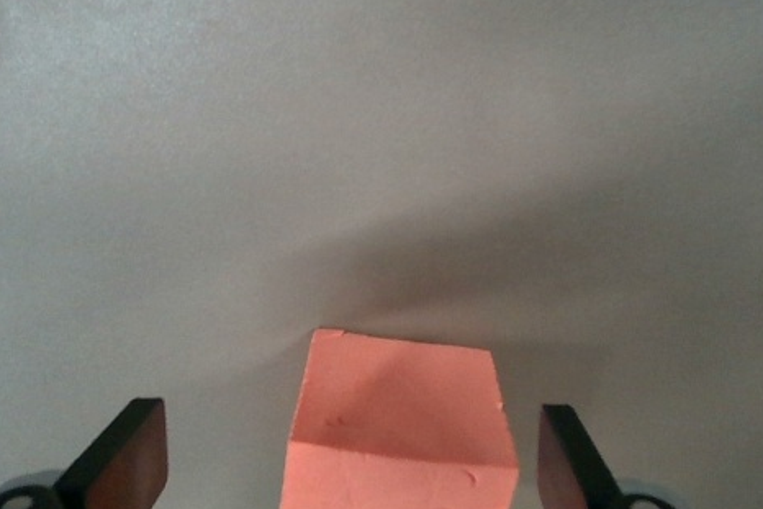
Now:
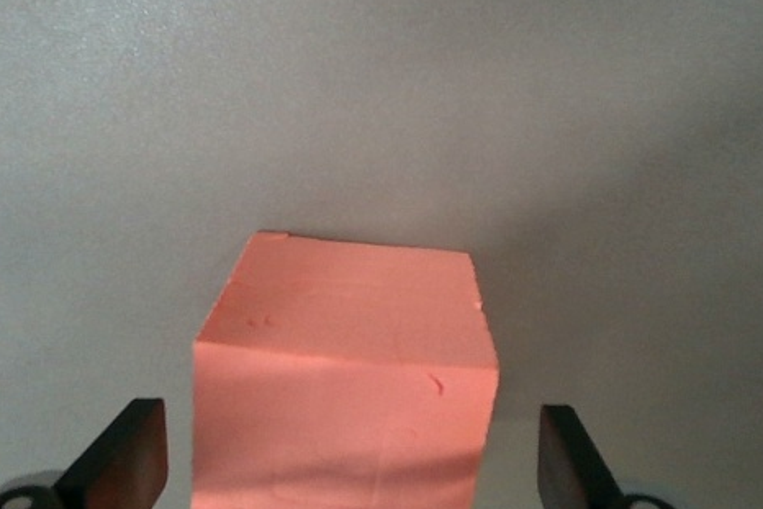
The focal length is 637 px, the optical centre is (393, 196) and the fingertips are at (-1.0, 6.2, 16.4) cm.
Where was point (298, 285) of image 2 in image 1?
[359, 384]
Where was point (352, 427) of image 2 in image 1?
out of view
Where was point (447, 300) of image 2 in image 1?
[475, 400]
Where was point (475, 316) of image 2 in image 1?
[498, 416]
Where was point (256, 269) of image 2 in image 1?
[324, 368]
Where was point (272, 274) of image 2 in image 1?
[337, 373]
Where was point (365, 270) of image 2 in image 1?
[409, 369]
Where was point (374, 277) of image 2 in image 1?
[416, 375]
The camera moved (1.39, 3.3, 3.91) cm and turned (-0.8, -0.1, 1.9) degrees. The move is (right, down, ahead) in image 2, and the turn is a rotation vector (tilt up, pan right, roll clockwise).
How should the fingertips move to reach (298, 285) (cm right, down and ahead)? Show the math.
Same point in image 1: (359, 384)
Lens distortion: small
Corrected for the turn = (359, 384) rotated by (0.8, 0.1, -1.9) degrees = (366, 375)
Shift in y = 375 − 285 = 90 px
Pixels from centre = 375 − 196 = 179 px
Depth = (focal length × move down − pixels from centre × move ahead) ÷ shift = (637 × 3.3 − 179 × 3.91) ÷ 90 = (2102.1 − 699.89) ÷ 90 = 1402.21 ÷ 90 = 15.6 cm
Right of the camera = (x − centre x) × depth ÷ focal length = (298 − 393) × 15.6 ÷ 637 = -2.3 cm
Down from the camera = (y − centre y) × depth ÷ focal length = (285 − 196) × 15.6 ÷ 637 = 2.2 cm
Offset = (right, down, depth) − fingertips = (-2.3, 2.2, 15.6) − (-1.0, 6.2, 16.4) = (-1.3, -4.0, -0.8) cm
Between the fingers? no
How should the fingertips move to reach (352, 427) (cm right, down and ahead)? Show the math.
Same point in image 1: out of view, so can't triangulate
Estimated depth ≈ 12.7 cm
Right of the camera = (x − centre x) × depth ÷ focal length = (352 − 393) × 12.7 ÷ 637 = -0.8 cm
Down from the camera = (y − centre y) × depth ÷ focal length = (427 − 196) × 12.7 ÷ 637 = 4.6 cm
Offset = (right, down, depth) − fingertips = (-0.8, 4.6, 12.7) − (-1.0, 6.2, 16.4) = (0.2, -1.6, -3.7) cm
Between the fingers? no
